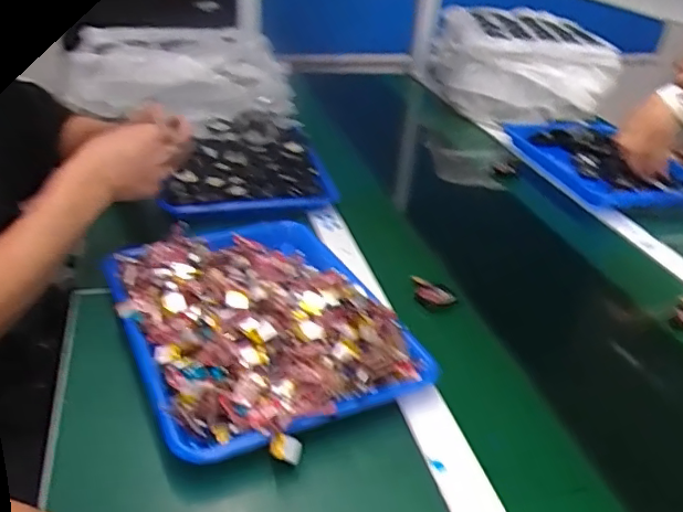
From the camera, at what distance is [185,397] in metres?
0.52

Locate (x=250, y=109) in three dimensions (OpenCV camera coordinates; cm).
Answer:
(-16.0, -25.7, 109.5)

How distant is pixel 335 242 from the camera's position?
0.84 metres

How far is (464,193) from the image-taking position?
1552 millimetres

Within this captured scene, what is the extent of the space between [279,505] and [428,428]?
0.14 meters

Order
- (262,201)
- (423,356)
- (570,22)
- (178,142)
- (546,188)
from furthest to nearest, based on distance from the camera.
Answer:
1. (570,22)
2. (546,188)
3. (262,201)
4. (178,142)
5. (423,356)

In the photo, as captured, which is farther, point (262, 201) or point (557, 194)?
point (557, 194)

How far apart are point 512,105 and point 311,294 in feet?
2.85

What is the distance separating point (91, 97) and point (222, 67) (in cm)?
21.8

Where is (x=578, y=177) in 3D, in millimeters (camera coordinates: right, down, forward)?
(385, -128, 1014)

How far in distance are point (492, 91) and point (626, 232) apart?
0.58 meters

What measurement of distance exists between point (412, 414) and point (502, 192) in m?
0.97

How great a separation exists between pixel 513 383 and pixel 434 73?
3.303ft

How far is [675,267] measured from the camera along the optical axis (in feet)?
2.68

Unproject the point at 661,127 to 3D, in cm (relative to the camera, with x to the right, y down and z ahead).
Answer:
(51.8, -20.8, 101.0)

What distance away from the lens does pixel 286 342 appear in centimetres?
56.1

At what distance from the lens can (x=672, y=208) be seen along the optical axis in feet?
2.98

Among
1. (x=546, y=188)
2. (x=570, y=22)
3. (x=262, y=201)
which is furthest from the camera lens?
(x=570, y=22)

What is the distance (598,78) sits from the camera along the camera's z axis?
1.23 m

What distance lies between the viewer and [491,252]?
164.6 centimetres

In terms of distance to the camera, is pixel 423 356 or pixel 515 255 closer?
pixel 423 356

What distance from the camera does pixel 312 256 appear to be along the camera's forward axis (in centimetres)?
76.1

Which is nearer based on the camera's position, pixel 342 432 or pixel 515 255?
pixel 342 432
